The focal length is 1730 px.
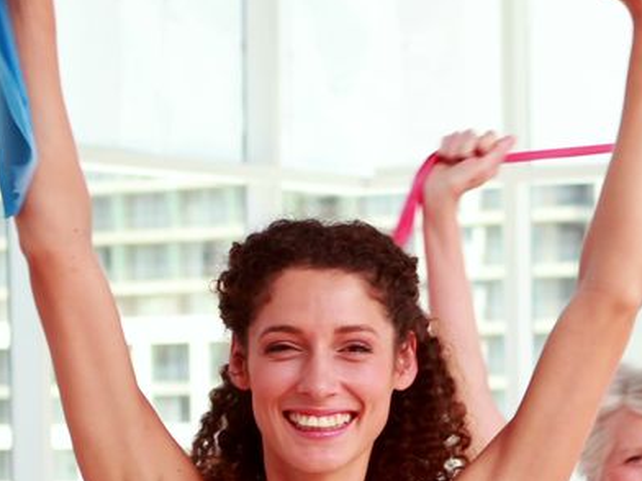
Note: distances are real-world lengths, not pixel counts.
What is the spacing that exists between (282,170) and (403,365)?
4.03m

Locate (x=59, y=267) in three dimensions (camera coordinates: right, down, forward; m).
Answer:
(-0.27, 0.03, 1.85)

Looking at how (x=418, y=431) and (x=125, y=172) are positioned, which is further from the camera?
(x=125, y=172)

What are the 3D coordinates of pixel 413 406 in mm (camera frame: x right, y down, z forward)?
(111, 200, 2073)

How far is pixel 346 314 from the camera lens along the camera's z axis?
6.11 feet

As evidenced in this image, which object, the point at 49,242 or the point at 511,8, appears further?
the point at 511,8

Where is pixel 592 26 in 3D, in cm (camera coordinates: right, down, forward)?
(93, -74, 593)

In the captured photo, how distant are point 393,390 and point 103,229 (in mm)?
4001

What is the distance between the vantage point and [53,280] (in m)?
1.85

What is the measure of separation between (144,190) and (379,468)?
13.1 ft

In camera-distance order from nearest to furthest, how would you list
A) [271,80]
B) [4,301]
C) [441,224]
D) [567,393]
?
[567,393] → [441,224] → [4,301] → [271,80]

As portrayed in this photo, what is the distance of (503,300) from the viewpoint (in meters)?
6.10

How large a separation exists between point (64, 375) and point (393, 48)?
14.7 feet

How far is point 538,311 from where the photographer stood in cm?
610

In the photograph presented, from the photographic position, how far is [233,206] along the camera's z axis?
242 inches

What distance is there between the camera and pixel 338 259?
6.22 ft

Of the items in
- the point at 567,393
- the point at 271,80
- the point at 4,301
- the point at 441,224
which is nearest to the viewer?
the point at 567,393

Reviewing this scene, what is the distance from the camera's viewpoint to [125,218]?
5954 mm

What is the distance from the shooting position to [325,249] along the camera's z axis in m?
1.90

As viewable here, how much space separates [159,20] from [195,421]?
56.8 inches

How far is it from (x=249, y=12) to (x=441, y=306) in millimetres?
3516

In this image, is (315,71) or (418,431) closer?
(418,431)

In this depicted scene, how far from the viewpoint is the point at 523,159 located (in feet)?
12.0
